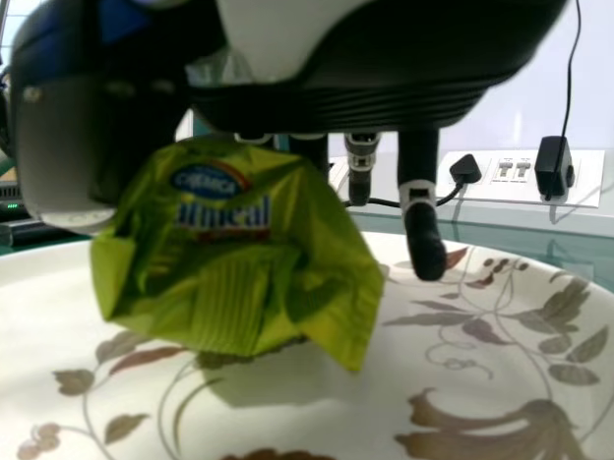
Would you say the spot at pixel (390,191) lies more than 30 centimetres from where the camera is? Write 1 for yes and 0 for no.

1

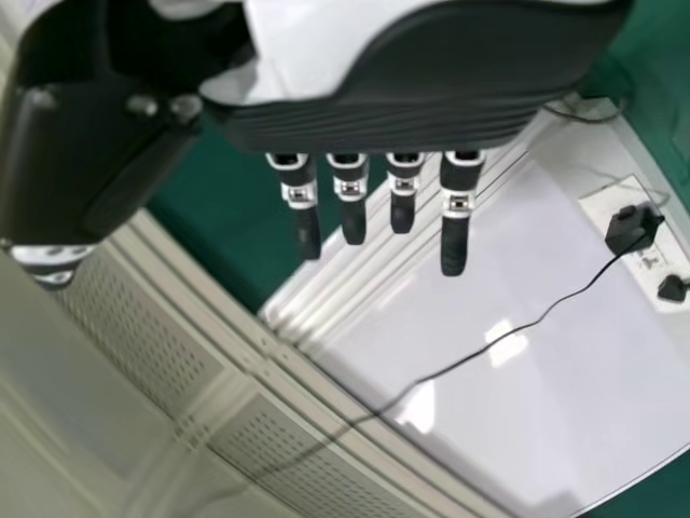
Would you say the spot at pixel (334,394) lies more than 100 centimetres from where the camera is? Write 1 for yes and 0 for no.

0

